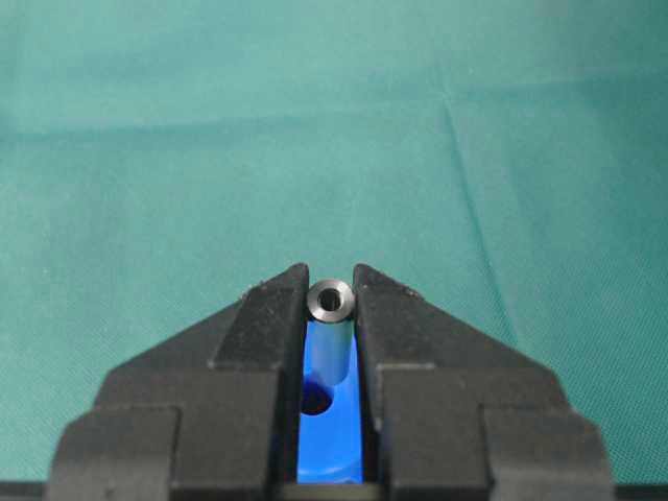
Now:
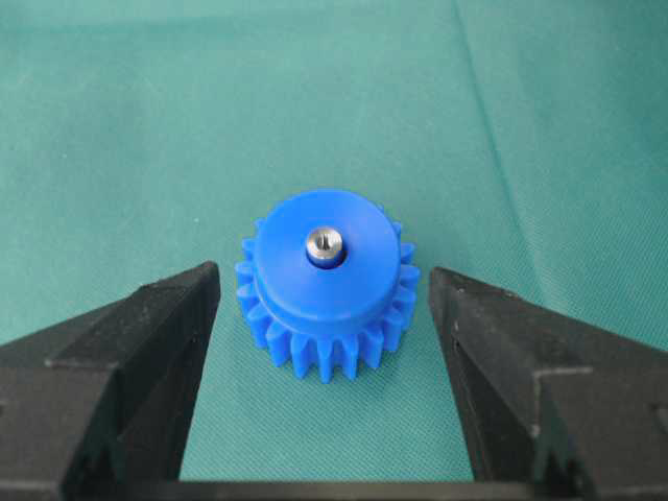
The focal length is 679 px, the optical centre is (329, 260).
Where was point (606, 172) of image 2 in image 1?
[604, 288]
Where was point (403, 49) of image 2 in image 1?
[394, 157]
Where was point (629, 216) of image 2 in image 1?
[630, 335]
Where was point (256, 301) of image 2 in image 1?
hidden
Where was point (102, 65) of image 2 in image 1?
[87, 173]
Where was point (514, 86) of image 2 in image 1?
[507, 195]
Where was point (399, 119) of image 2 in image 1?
[390, 231]
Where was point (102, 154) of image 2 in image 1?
[84, 269]
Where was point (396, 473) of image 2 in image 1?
out of view
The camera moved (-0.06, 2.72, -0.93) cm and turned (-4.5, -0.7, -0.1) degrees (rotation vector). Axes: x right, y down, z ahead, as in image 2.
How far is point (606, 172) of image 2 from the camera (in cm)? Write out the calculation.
Match in image 1: (604, 288)
Lens distortion: small
With the camera's turn undone = (604, 288) rotated by (4.5, 0.7, 0.1) degrees = (614, 235)
Parallax in y = 235 - 172 = 63 px
Pixels from centre = 235 - 260 = -25 px
Depth = (focal length * move down - pixels from centre * move ahead) / parallax = (679 * 2.72 - (-25) * (-0.93)) / 63 = (1846.88 - 23.25) / 63 = 1823.63 / 63 = 28.9 cm
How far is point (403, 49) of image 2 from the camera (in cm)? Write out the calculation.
Match in image 1: (394, 157)
Lens distortion: small
With the camera's turn undone = (394, 157) rotated by (4.5, 0.7, 0.1) degrees = (404, 102)
Parallax in y = 102 - 49 = 53 px
Pixels from centre = 102 - 260 = -158 px
Depth = (focal length * move down - pixels from centre * move ahead) / parallax = (679 * 2.72 - (-158) * (-0.93)) / 53 = (1846.88 - 146.94) / 53 = 1699.94 / 53 = 32.1 cm
